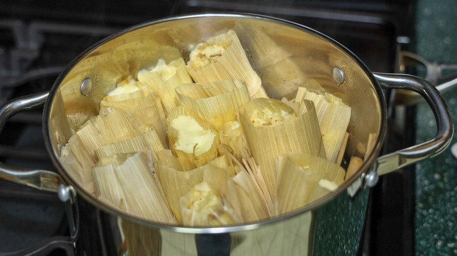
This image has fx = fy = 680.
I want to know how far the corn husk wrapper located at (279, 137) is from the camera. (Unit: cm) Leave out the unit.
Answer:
54.6
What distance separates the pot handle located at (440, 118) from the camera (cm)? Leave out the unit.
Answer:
53.6
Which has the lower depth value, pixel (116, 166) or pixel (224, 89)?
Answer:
pixel (116, 166)
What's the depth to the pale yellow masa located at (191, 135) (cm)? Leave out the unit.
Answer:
58.2
